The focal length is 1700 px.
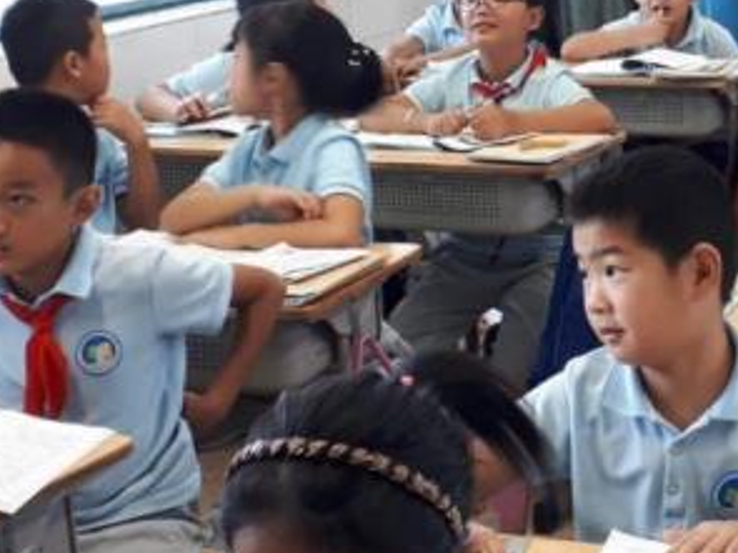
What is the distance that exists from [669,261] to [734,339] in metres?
0.13

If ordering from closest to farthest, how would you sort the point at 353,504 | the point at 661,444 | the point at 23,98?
1. the point at 353,504
2. the point at 661,444
3. the point at 23,98

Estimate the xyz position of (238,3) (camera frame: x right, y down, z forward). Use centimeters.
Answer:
(-35, -74, 468)

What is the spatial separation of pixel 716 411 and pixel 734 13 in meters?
4.80

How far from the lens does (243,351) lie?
8.64ft

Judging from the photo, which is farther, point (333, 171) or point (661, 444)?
point (333, 171)

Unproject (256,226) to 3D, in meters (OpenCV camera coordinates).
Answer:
(-0.19, -0.09, 3.08)

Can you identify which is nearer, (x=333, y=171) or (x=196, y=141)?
(x=333, y=171)

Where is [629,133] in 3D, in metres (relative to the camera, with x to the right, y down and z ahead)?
(0.70, -0.38, 4.55)

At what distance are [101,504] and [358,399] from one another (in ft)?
4.28

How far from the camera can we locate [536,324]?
3608 millimetres

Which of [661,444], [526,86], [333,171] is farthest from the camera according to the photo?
[526,86]

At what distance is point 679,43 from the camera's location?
477 cm

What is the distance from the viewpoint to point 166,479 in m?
2.51

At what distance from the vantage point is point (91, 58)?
139 inches

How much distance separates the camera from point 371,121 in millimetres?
4005

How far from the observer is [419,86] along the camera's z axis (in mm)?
4102

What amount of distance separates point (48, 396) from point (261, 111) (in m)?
0.96

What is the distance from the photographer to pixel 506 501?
1.96 m

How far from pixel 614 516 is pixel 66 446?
2.09 ft

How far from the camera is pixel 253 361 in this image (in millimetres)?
2703

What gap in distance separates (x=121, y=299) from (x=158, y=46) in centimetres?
239

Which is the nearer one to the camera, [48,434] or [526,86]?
[48,434]
